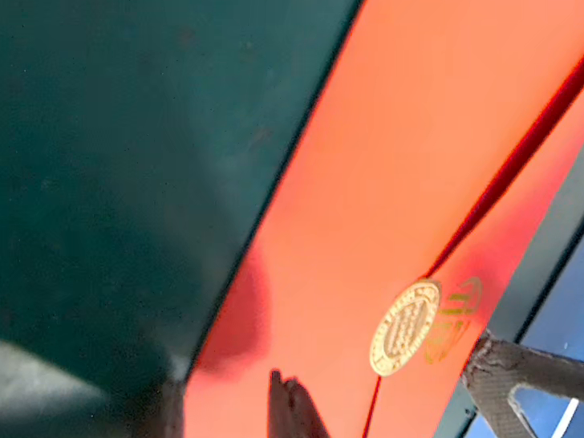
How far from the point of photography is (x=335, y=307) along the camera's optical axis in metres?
0.120

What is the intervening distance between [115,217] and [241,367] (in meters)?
0.045

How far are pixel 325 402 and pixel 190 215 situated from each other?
6.9 cm

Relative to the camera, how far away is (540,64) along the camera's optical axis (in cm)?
13.1

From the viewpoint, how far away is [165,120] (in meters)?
0.072

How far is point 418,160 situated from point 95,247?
0.227 feet

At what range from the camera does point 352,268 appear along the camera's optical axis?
0.387 feet

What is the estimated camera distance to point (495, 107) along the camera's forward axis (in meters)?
0.126

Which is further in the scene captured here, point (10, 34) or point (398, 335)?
point (398, 335)

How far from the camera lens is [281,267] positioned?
10.3cm

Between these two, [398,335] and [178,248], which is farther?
[398,335]

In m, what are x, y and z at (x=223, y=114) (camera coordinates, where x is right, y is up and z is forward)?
(-0.010, 0.015, 0.078)

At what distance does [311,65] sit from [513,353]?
0.132 metres

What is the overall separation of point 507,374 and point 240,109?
140mm

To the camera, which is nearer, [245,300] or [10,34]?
[10,34]

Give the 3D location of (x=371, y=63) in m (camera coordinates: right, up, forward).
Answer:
(0.014, 0.026, 0.093)

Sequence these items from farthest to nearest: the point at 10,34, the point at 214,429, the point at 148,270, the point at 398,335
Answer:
the point at 398,335, the point at 214,429, the point at 148,270, the point at 10,34

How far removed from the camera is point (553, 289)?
0.202m

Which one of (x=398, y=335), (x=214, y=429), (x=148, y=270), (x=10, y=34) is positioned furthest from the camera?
(x=398, y=335)

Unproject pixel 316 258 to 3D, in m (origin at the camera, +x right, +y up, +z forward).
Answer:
(0.004, -0.006, 0.109)

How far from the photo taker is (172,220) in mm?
82

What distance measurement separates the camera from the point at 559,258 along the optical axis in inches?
7.85

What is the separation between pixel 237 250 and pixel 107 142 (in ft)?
0.107
